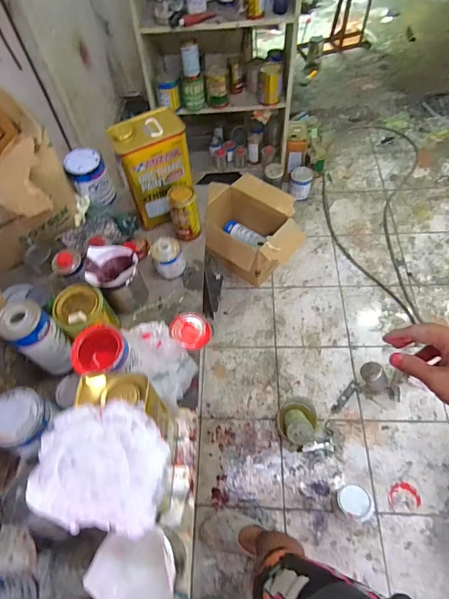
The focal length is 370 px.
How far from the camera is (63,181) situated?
994mm

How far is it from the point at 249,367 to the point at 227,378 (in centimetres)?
10.6

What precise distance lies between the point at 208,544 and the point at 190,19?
1960mm

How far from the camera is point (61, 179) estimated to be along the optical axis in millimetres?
989

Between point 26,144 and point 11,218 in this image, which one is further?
point 11,218

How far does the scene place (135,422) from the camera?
484 mm

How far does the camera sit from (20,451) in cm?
61.9

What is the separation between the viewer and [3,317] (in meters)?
0.67

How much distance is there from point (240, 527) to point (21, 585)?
2.597 feet

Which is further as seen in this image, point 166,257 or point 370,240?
point 370,240

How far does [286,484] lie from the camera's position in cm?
132.4

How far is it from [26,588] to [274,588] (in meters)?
0.40

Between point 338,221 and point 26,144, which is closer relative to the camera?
point 26,144

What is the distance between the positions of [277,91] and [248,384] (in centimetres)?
131.3

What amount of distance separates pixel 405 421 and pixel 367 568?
519mm

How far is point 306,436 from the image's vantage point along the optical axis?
50.97 inches

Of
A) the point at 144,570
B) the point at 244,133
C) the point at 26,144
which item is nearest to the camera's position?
the point at 144,570

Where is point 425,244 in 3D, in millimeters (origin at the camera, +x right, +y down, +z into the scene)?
(983, -268, 1886)

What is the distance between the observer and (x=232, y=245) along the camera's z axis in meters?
1.63

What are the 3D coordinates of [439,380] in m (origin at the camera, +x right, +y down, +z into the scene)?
(0.226, 0.086, 0.402)

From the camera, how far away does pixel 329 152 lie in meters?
2.33

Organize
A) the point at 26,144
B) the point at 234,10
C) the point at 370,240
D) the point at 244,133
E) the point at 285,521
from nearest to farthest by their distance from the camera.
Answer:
the point at 26,144 → the point at 285,521 → the point at 234,10 → the point at 370,240 → the point at 244,133

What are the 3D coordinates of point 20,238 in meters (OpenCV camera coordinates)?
(-0.526, -0.157, 0.943)
